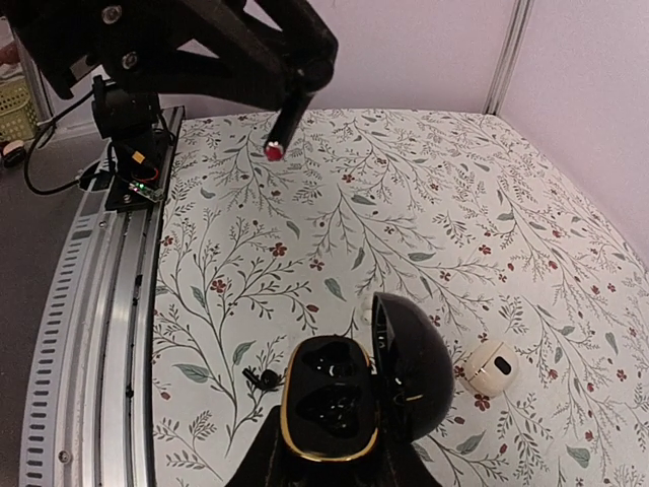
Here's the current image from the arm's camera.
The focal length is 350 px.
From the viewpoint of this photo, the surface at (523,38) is 61 cm away.
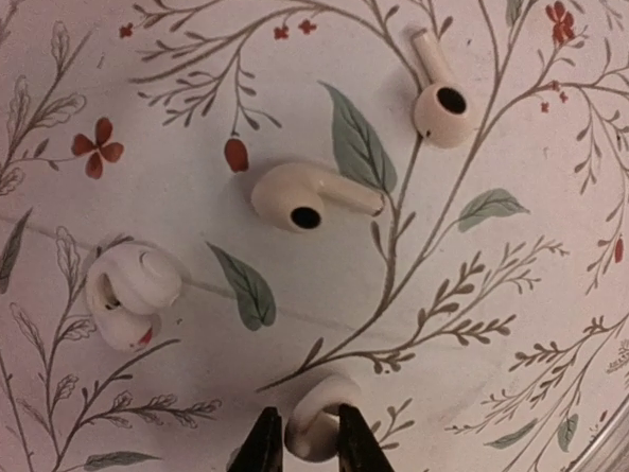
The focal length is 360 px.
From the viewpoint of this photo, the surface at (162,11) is 7 cm away.
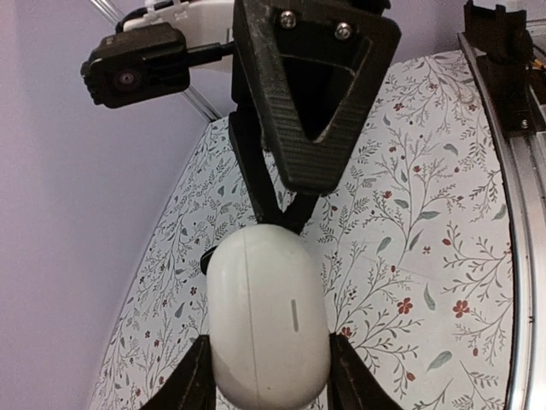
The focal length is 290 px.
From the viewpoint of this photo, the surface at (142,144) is 70 cm away.
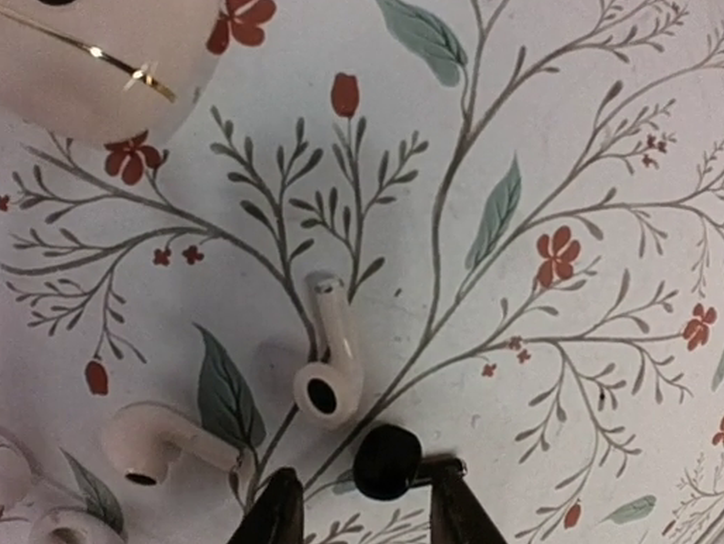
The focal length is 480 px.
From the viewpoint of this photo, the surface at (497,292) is 11 cm away.
